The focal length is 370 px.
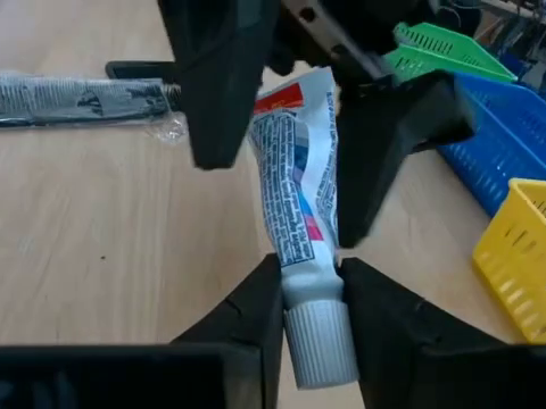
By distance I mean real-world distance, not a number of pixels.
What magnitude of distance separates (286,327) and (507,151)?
0.253 m

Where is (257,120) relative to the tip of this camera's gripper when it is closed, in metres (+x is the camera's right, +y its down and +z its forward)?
(-0.015, -0.046, 0.008)

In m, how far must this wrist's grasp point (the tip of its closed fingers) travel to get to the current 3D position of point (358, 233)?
0.029

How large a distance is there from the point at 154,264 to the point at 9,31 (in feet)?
0.732

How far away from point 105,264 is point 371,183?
11.9 centimetres

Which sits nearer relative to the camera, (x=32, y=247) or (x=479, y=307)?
(x=32, y=247)

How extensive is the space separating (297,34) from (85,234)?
0.128m

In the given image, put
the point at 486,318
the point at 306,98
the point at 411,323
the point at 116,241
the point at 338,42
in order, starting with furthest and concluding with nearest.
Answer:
the point at 486,318 → the point at 116,241 → the point at 338,42 → the point at 306,98 → the point at 411,323

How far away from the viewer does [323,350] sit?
0.281 feet

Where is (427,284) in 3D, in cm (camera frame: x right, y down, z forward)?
(9.1, 4.8, 22.2)

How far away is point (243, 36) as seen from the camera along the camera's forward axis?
96 mm

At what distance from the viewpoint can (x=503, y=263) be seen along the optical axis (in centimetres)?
21.6

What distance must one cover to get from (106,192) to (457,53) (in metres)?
0.443

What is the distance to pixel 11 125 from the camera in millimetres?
204

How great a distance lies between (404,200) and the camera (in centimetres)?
27.7

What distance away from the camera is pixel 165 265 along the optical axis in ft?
0.573

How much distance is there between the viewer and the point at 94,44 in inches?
11.45

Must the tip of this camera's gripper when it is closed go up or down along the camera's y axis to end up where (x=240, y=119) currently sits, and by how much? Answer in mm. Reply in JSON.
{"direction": "up", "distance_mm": 42}

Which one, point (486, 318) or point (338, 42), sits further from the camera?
point (486, 318)

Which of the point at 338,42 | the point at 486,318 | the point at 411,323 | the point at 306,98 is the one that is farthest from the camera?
the point at 486,318

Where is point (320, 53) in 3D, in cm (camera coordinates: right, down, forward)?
(1.9, -6.0, 15.0)

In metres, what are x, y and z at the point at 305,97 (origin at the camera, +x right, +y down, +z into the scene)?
(0.010, -0.033, 0.117)

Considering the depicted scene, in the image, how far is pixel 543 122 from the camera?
1.126 feet

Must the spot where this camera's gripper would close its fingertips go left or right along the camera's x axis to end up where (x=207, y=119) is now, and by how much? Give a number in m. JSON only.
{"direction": "left", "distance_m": 0.027}

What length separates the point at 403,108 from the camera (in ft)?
0.483

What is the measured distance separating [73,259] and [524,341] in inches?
9.52
